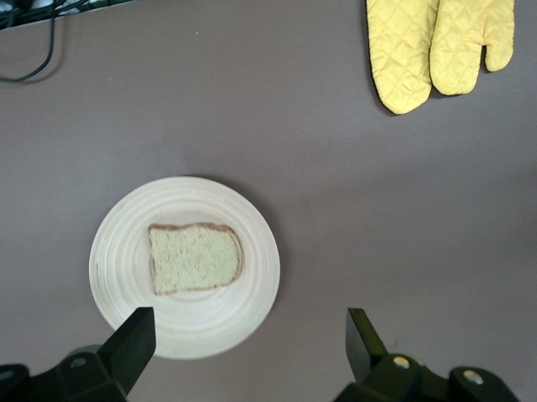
Query: Distance of the plate located at (200, 324) from the gripper fingertips? Round it. Tell me briefly.
Result: 17 in in a straight line.
